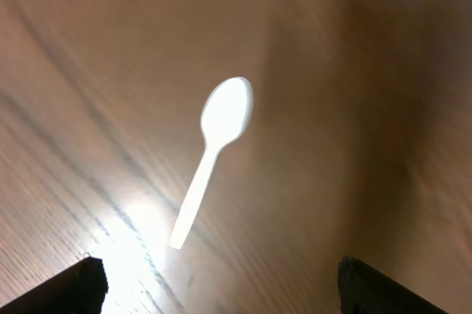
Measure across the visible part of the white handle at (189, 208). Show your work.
Actual span ≈ 10.0 cm
Endpoints: (175, 247), (211, 149)
Apparent span = √((211 - 175)² + (247 - 149)²) = 104 px
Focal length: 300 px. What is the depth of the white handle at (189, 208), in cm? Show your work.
Depth = focal length · actual span / apparent span = 300 · 10.0 / 104 = 28.8 cm
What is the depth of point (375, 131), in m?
0.280
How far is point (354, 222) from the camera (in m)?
0.289
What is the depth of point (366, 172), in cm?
28.4
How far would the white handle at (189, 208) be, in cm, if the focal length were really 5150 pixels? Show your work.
Depth = focal length · actual span / apparent span = 5150 · 10.0 / 104 = 495.2 cm
